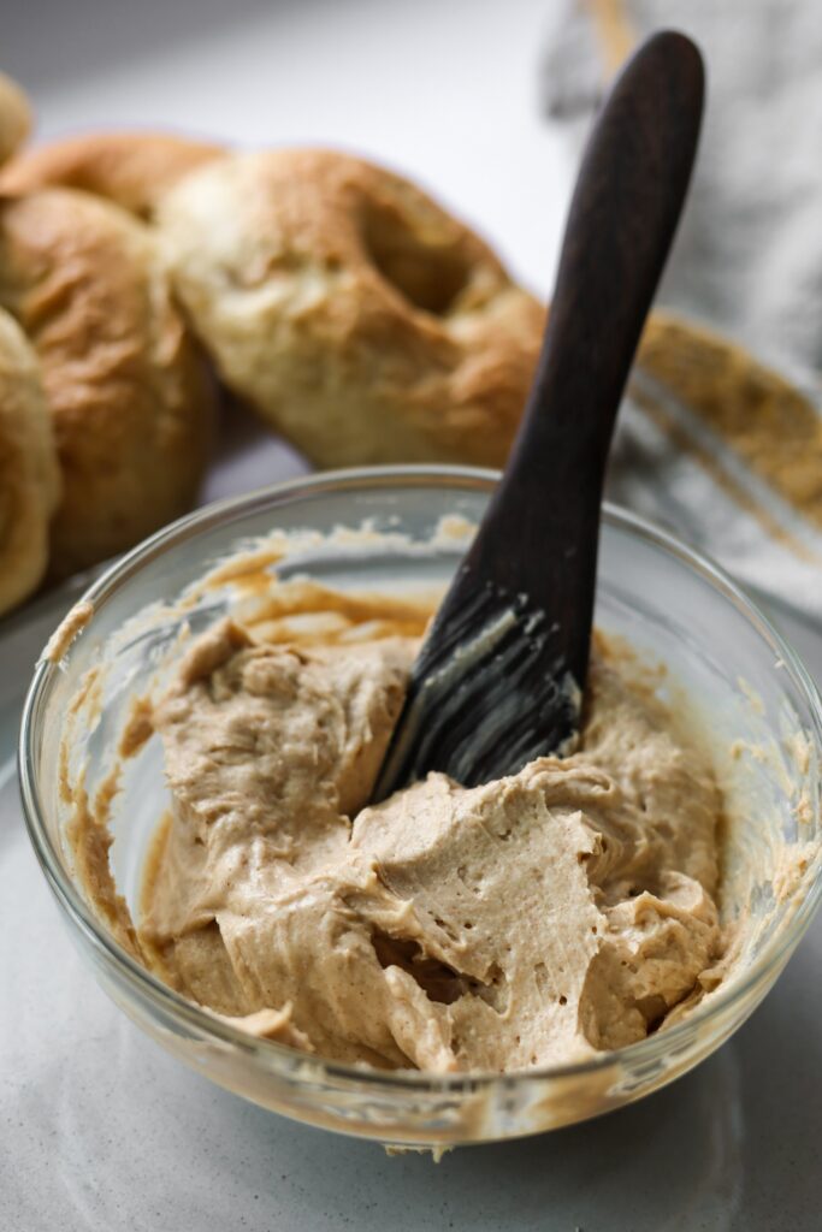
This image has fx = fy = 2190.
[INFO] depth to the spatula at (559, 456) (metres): 0.395
